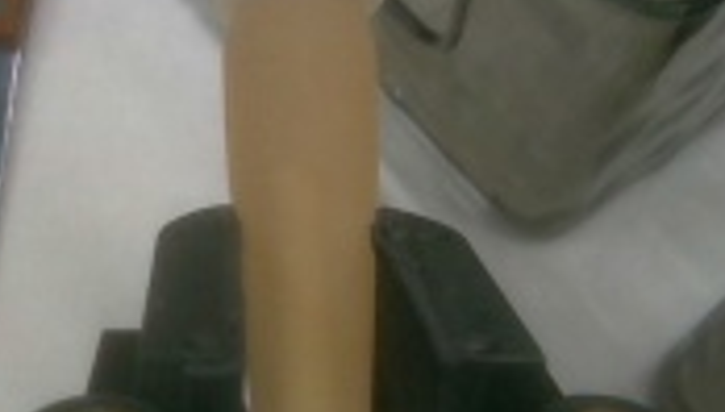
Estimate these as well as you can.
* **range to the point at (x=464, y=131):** 19.2 cm.
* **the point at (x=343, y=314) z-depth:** 8.3 cm.
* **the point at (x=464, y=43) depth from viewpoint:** 17.3 cm.
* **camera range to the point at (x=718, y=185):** 21.0 cm.
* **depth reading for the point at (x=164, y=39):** 22.0 cm.
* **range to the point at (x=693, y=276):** 20.0 cm.
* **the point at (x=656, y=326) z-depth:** 19.4 cm.
